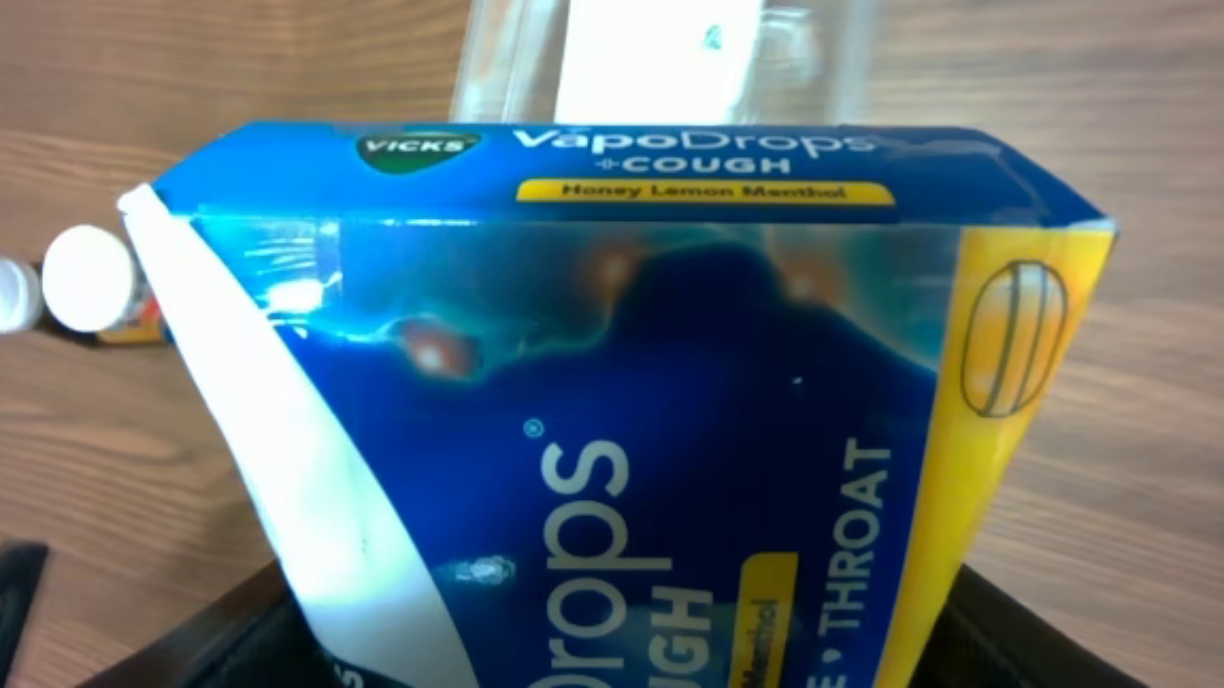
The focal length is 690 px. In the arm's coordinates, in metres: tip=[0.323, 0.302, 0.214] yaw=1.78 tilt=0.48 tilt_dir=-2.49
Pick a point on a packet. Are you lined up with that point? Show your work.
Packet: at (622, 369)
Going straight down, the gripper lands at: (611, 555)
Error right in the picture: about 0.009 m
Error up in the picture: about 0.030 m
Picture right, in the arm's axes = (cos(yaw), sin(yaw)) = (cos(1.78), sin(1.78)) = (-0.208, 0.978)
Picture up, in the arm's axes = (-sin(yaw), cos(yaw)) = (-0.978, -0.208)
Move = error right * picture right + error up * picture up = 0.009 * (-0.208, 0.978) + 0.030 * (-0.978, -0.208) = (-0.031, 0.003) m
Goal = tip + move = (0.323, 0.302) + (-0.031, 0.003) = (0.292, 0.305) m
Distance to move = sqrt((-0.031)^2 + 0.003^2) = 0.031 m
Lined up (within 0.02 m)? 0.031 >= 0.02, so no
